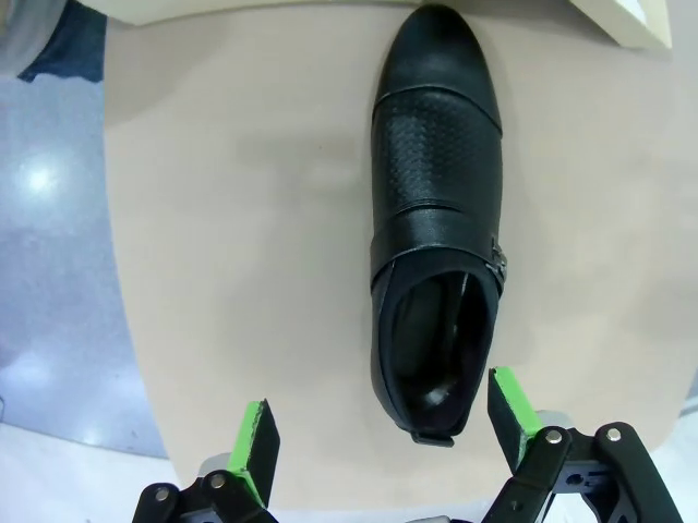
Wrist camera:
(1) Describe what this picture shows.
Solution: A single black shoe with a buckled strap lies on a beige surface, with two green-edged gripper fingers near its heel end.
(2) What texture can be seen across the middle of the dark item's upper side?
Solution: It has a woven, basket-like texture.
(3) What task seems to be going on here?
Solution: Getting ready to pick up or move a shoe.
(4) Which lies at the greater depth: the spot at pixel (626, 50) or the spot at pixel (678, 329)?
Solution: The spot at pixel (678, 329)
(5) Tell me the distance from the viewpoint to the shoe seen at (436, 218).
Solution: 19.4cm
(6) How far is the spot at pixel (442, 96) from me, looking through this camera?
Solution: 21.5cm
(7) How far back from the lens is the spot at pixel (281, 29)?
Solution: 23.7cm
